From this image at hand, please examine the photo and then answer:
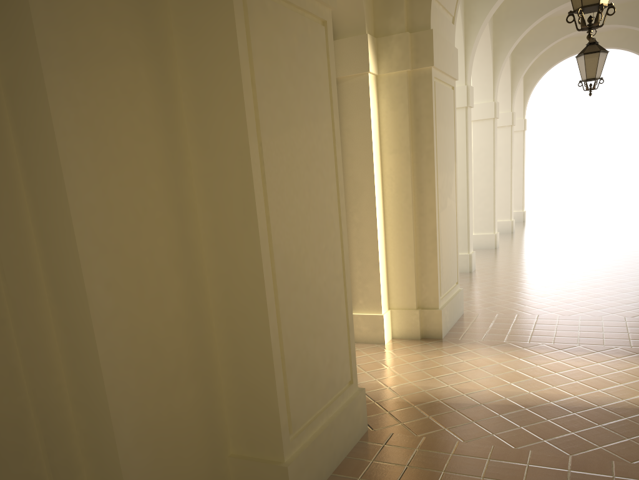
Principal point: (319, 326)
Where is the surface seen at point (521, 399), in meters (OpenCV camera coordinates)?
(2.05, 0.73, 5.53)

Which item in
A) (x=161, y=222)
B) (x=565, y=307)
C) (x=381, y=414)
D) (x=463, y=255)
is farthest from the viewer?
(x=463, y=255)

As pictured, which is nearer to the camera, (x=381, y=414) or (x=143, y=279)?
(x=143, y=279)

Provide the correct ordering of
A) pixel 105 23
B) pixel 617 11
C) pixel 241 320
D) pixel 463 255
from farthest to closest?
pixel 617 11, pixel 463 255, pixel 241 320, pixel 105 23

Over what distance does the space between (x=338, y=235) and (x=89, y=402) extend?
7.79 feet

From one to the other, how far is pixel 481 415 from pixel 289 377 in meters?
2.32

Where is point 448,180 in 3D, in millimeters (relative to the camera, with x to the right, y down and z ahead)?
(1889, -2142, 7973)

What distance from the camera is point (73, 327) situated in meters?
2.92

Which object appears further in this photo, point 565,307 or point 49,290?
point 565,307

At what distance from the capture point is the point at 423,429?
5.09 meters

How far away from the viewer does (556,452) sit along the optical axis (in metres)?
4.47

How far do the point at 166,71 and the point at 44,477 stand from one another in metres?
2.44

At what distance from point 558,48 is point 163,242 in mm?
22055

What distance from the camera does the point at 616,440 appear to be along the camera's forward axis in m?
4.57

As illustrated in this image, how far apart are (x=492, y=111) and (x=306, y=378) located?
43.9 feet

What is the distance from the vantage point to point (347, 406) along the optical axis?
470cm

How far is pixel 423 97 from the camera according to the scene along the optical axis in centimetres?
705

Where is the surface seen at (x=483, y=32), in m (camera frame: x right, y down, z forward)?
(4.22, -7.54, 14.02)

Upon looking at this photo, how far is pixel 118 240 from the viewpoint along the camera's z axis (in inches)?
118

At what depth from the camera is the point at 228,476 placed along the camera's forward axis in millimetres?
3999

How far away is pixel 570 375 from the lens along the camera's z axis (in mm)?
6031

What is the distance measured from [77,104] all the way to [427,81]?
17.6 ft

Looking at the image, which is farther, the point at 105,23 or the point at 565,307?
the point at 565,307
